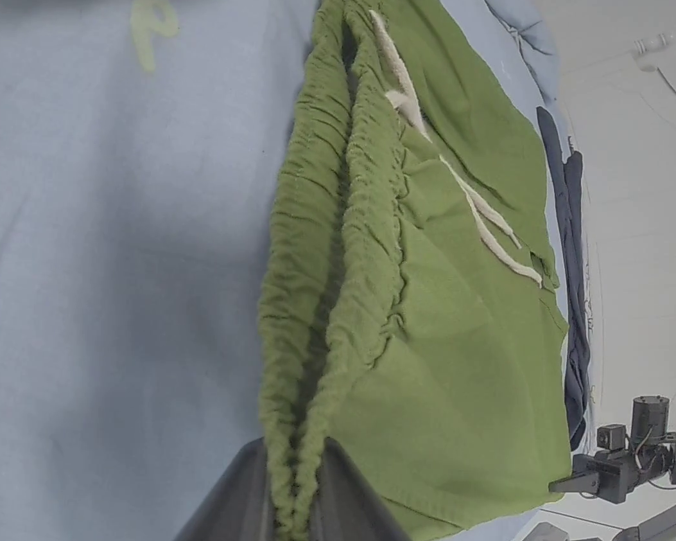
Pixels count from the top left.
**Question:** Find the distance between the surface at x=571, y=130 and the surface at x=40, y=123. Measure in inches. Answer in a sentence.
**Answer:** As the crow flies, the surface at x=571, y=130 to the surface at x=40, y=123 is 58.2 in.

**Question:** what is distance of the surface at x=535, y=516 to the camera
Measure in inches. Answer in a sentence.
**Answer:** The distance between the lens and the surface at x=535, y=516 is 16.4 in.

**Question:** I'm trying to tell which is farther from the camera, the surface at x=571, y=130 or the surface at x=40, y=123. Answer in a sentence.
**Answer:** Comparing the surface at x=571, y=130 with the surface at x=40, y=123, the object at greater depth is the surface at x=571, y=130.

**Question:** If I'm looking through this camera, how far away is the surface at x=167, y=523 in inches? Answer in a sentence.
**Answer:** The surface at x=167, y=523 appears at a camera distance of 3.1 in.

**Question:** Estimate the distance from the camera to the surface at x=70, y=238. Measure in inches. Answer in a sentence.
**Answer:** The camera sees the surface at x=70, y=238 at a depth of 2.9 in.

